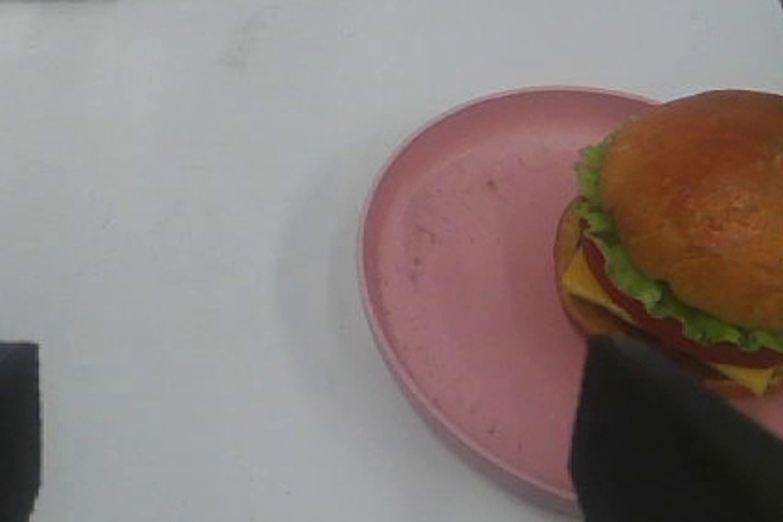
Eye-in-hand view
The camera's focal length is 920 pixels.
**Please say distance from gripper finger tip until the burger at (723, 238).**
Approx. 232mm.

**The pink plate at (475, 295) is on the left or the right of the end effector?**
Right.

**Let me know the depth of the pink plate at (475, 295).**
Approx. 396mm.

